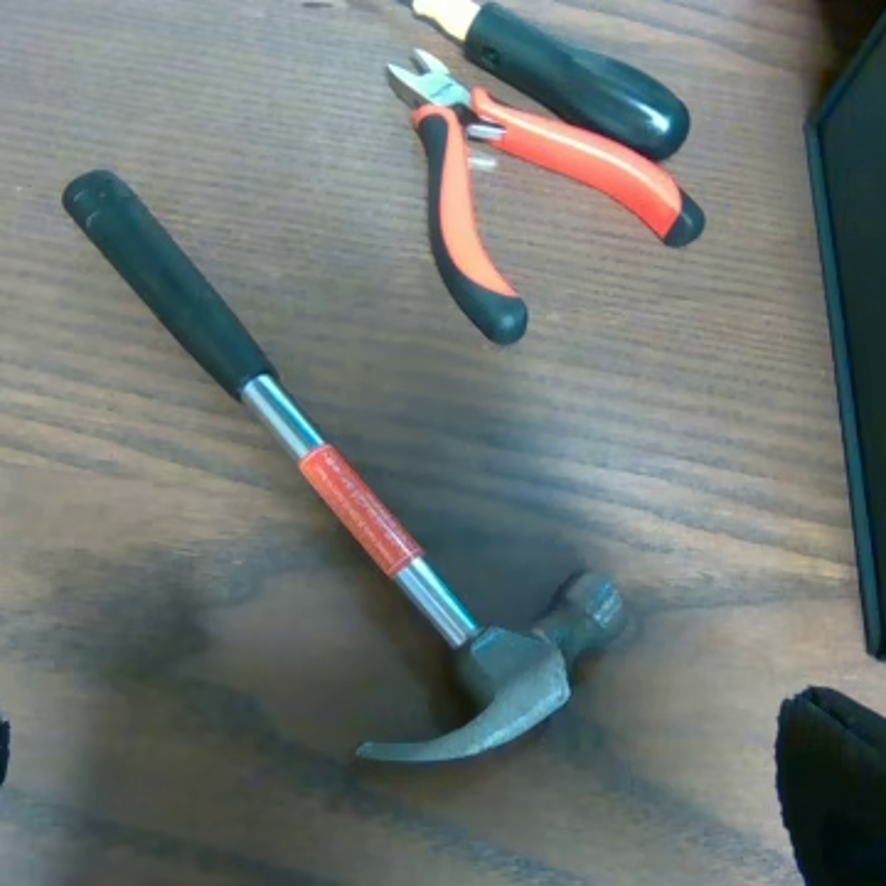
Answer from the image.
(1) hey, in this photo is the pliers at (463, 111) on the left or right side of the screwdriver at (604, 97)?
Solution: left
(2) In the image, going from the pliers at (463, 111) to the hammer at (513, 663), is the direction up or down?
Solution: down
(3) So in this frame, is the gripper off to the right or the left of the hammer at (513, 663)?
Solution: left
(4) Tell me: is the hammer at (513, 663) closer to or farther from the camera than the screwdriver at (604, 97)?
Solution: closer
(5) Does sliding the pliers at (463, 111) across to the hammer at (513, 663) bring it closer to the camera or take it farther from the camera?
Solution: closer
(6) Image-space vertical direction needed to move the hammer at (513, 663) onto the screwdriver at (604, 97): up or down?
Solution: up
